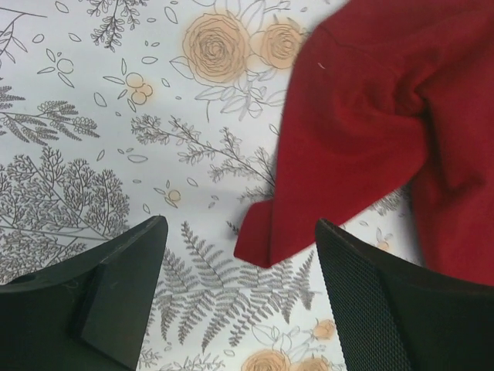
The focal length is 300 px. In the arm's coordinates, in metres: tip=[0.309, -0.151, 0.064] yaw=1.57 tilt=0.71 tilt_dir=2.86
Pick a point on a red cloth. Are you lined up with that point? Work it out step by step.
Red cloth: at (390, 104)
Going straight down, the gripper lands at: (220, 200)
Gap right in the image: about 0.104 m
Gap up in the image: about 0.062 m
Image right, in the arm's axes = (cos(yaw), sin(yaw)) = (cos(1.57), sin(1.57)) = (0.001, 1.000)
Image up, in the arm's axes = (-sin(yaw), cos(yaw)) = (-1.000, 0.001)
Move = gap right * image right + gap up * image up = 0.104 * (0.001, 1.000) + 0.062 * (-1.000, 0.001) = (-0.062, 0.104) m
New position = tip + move = (0.309, -0.151) + (-0.062, 0.104) = (0.247, -0.047) m
Distance to move = sqrt((-0.062)^2 + 0.104^2) = 0.121 m
Lined up (within 0.02 m)? 0.121 >= 0.02, so no
